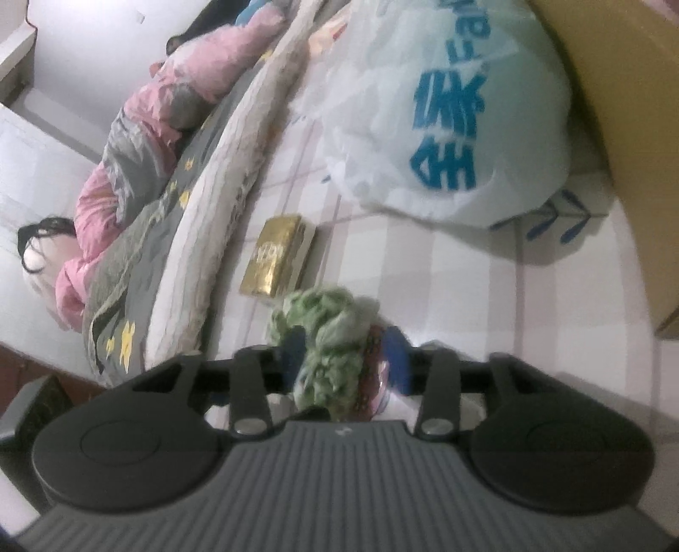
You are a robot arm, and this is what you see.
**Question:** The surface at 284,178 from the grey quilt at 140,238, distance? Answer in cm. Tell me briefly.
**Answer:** Around 44.4 centimeters, point to point.

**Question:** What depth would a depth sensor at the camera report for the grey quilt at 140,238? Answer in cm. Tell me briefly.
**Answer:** 58.7 centimeters.

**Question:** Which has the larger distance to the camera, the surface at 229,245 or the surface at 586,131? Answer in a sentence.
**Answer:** The surface at 229,245 is more distant.

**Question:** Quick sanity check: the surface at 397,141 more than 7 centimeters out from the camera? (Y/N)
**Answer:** Y.

